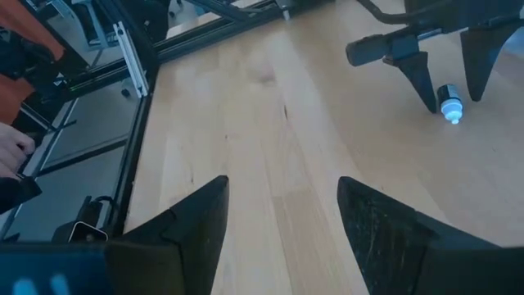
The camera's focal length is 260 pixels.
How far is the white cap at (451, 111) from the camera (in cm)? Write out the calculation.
Actual size ≈ 2.4 cm
Endpoints: (451, 98), (451, 122)
Size in pixels = 122 − 98 = 24 px
Distance from the camera = focal length × actual size ÷ size in pixels = 260 × 2.4 ÷ 24 = 26.0 cm
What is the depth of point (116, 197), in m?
0.352
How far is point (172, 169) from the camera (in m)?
0.358
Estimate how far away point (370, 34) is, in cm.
41.6
